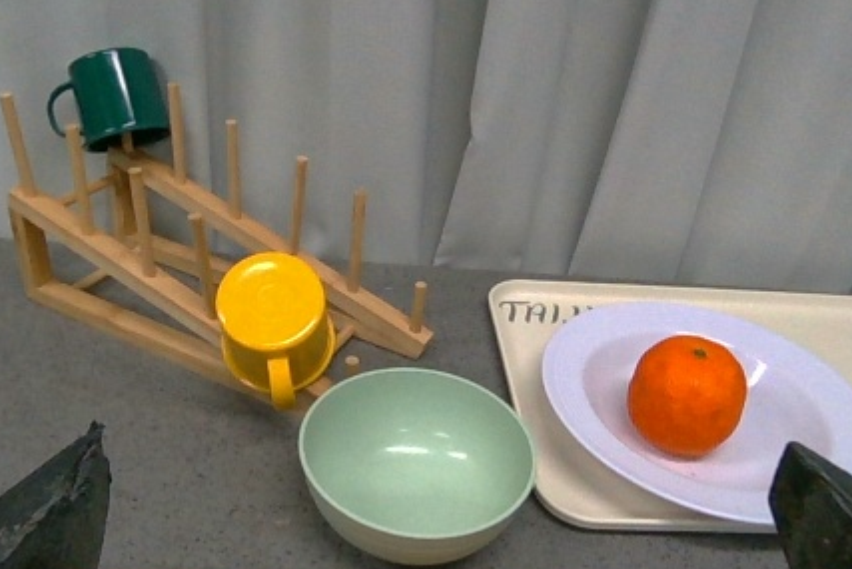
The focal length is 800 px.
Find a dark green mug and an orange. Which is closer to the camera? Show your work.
Dark green mug: at (114, 88), depth ≈ 63.7 cm
Orange: at (687, 392), depth ≈ 50.1 cm
Depths: 50.1 < 63.7
Answer: orange
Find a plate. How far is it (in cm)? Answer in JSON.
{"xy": [803, 402], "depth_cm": 58.9}
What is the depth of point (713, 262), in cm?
73.8
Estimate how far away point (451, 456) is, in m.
0.507
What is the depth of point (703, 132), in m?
0.656
